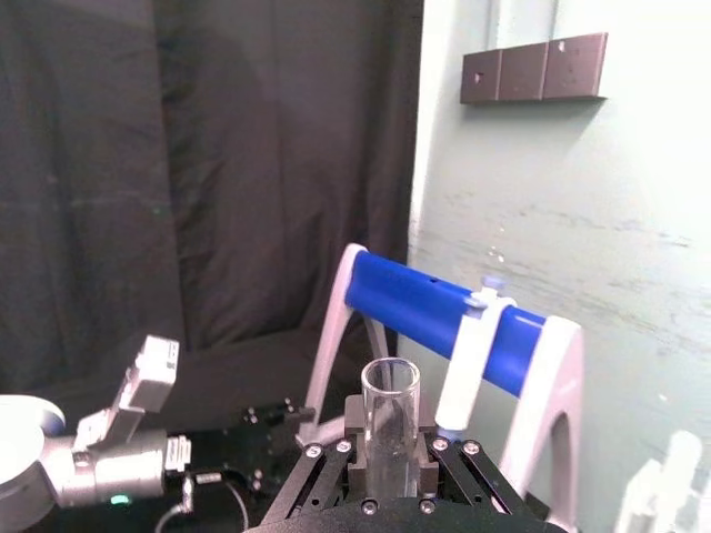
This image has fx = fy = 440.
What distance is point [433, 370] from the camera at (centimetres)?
Somewhere near 110.1 cm.

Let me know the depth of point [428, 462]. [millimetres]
I'd say 129 mm.

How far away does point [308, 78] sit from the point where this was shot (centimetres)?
Approximately 79.2 cm.

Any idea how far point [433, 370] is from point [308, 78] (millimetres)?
Around 735 mm, point to point.

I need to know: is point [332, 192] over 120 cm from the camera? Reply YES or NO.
NO

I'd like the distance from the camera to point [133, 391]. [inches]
Estimated at 12.3 in.

